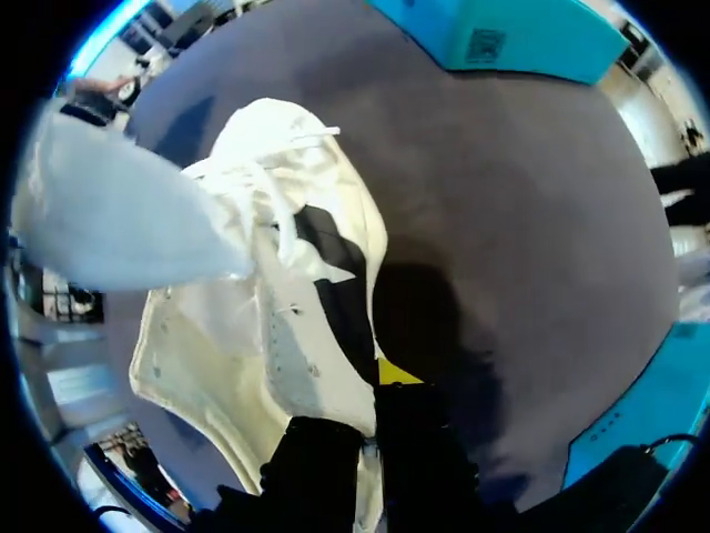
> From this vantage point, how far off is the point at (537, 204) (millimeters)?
148
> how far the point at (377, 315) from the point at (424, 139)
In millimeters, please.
141
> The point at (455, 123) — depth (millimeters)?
159
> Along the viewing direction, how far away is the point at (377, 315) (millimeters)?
158
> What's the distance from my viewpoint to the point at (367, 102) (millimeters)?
168
